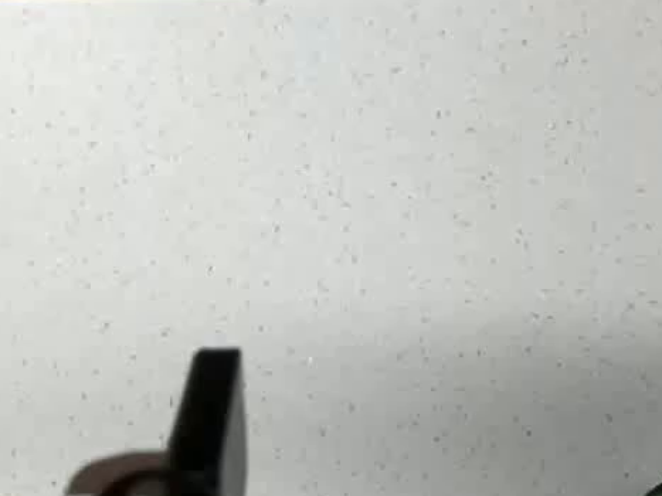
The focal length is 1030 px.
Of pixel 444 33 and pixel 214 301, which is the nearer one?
pixel 444 33

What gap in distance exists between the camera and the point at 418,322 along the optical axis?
509mm

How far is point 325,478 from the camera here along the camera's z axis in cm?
53.1

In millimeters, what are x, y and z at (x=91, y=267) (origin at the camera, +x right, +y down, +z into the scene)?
(-123, 10, 532)

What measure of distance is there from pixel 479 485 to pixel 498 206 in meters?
0.142

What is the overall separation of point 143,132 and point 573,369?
0.241 m

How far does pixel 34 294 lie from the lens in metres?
0.539

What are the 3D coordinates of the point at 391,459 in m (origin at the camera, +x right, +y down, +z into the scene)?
(0.031, 0.108, 0.524)

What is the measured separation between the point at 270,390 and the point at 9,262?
0.498ft

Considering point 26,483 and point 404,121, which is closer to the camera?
point 404,121

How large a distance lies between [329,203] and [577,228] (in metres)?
0.119

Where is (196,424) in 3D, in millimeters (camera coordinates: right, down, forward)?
(-17, 23, 133)

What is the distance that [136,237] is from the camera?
1.723ft

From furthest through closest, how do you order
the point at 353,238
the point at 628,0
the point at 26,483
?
the point at 26,483
the point at 353,238
the point at 628,0

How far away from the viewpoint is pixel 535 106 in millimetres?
482

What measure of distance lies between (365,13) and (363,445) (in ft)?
0.703

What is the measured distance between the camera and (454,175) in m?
0.494

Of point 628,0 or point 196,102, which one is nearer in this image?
point 628,0

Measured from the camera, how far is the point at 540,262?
49.5cm

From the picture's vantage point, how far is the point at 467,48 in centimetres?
48.3

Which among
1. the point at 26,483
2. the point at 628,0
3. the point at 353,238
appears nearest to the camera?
the point at 628,0

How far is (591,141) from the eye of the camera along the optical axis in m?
0.481

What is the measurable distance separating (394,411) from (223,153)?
155 millimetres
